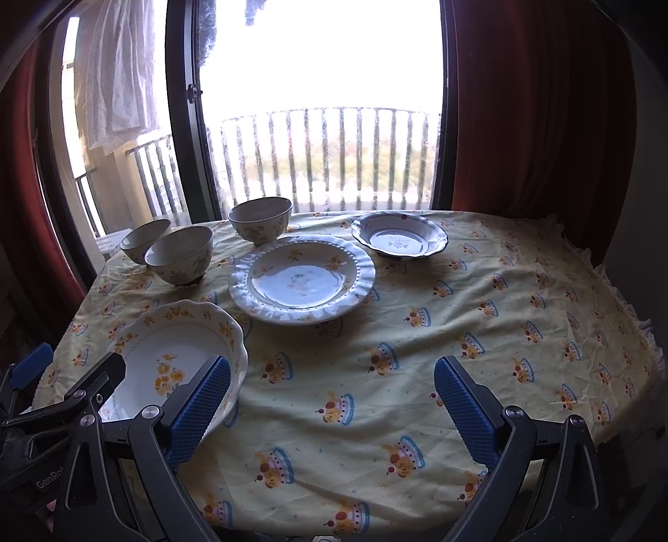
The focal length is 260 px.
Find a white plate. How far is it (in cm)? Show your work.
Position in the image: (300, 279)
Opposite edges: (230, 292), (374, 268)
Span in pixels = sqrt((374 - 230)**2 + (292 - 268)**2) = 146 px
Actual span ~ 20.1 cm
Depth = focal length * actual span / span in pixels = 260 * 20.1 / 146 = 35.8 cm
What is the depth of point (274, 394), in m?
0.247
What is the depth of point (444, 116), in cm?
57.7
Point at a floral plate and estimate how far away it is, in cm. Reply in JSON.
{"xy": [168, 343], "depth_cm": 28.6}
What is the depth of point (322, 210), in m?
0.798
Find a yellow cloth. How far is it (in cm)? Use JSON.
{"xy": [344, 427], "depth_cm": 21.5}
